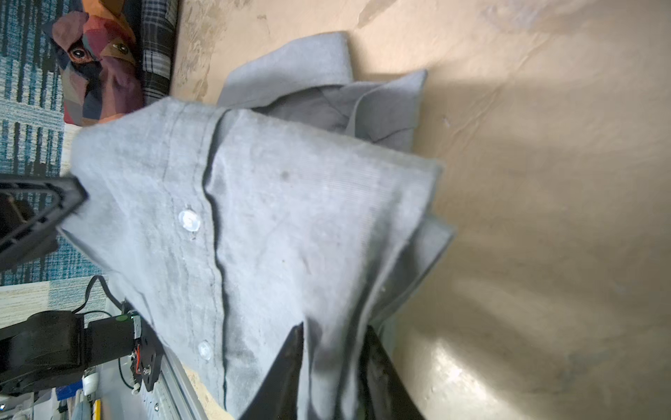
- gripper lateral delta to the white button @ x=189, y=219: left 7 cm
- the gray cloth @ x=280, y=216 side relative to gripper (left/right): left
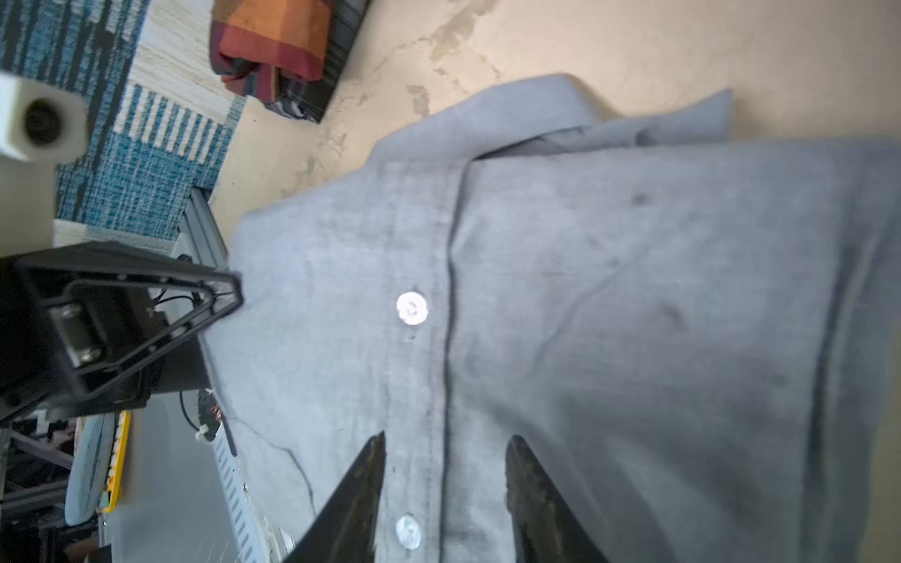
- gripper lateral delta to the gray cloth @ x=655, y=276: right 7 cm
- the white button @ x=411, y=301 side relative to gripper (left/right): left
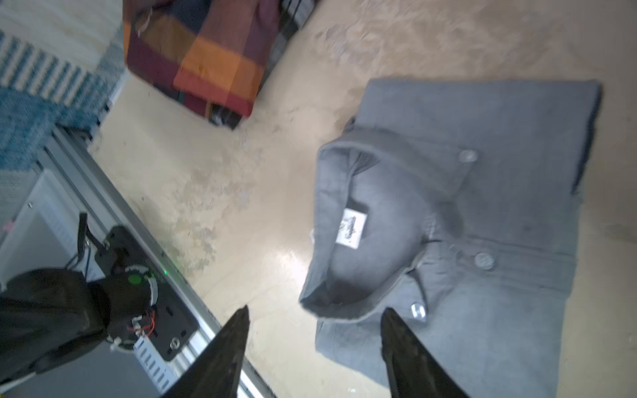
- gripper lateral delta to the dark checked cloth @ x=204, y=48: left 11 cm
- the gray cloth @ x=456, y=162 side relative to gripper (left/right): right
